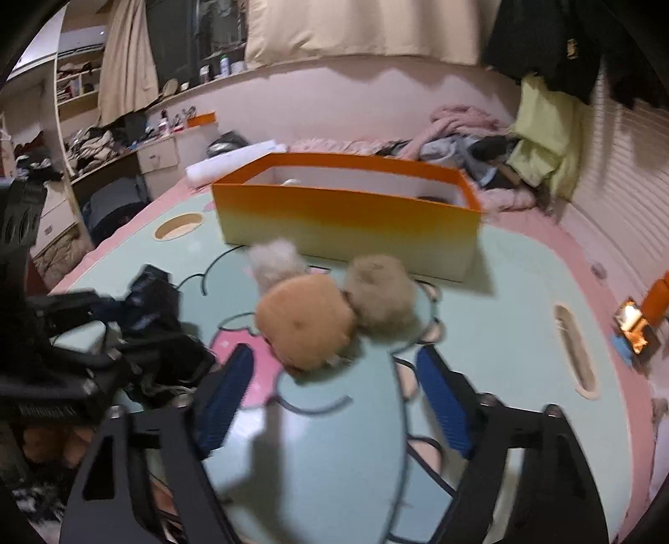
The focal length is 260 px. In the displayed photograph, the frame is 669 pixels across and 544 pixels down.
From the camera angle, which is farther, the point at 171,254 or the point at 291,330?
the point at 171,254

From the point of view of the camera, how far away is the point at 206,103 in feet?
4.165

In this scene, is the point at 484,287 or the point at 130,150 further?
the point at 130,150

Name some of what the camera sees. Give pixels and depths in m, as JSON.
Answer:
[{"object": "beige fluffy pompom", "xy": [381, 297], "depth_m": 0.157}]

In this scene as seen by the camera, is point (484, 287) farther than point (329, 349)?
Yes

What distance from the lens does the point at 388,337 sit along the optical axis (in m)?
0.165

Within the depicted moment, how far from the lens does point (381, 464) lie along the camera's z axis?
10.1 cm

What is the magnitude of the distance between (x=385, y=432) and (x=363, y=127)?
57.21 inches

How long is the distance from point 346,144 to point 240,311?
4.078 feet

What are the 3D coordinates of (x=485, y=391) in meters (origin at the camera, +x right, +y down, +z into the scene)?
(0.094, 0.068, 0.127)

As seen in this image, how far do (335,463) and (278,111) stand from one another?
1.619 meters

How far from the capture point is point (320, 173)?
30.7 centimetres

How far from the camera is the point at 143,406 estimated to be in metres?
0.114

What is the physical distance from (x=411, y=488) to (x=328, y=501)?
4.0 centimetres

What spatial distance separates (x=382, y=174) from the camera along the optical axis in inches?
11.26

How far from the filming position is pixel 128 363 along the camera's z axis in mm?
89

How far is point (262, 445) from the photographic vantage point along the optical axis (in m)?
0.109

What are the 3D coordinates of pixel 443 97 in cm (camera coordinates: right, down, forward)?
(58.3, -96.0, 100.6)
